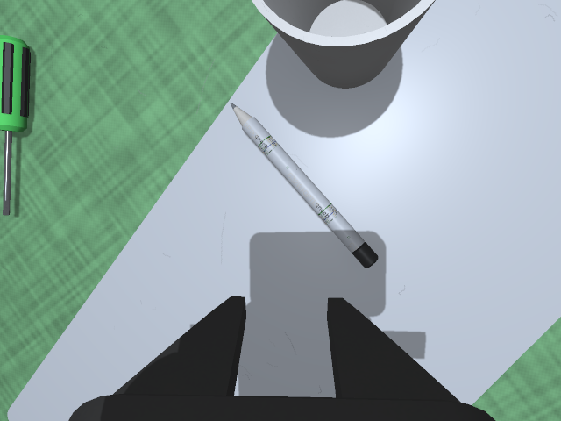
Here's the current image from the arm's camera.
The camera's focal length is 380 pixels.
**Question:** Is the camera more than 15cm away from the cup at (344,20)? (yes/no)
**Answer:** Yes.

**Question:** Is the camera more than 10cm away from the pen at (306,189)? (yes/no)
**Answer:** Yes.

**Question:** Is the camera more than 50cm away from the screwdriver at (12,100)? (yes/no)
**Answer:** No.

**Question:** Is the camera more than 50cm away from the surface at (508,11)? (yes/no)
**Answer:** No.

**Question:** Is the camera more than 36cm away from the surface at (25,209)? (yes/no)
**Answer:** No.

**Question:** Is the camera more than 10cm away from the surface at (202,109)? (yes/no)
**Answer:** Yes.

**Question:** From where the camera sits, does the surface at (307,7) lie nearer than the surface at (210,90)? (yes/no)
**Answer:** Yes.

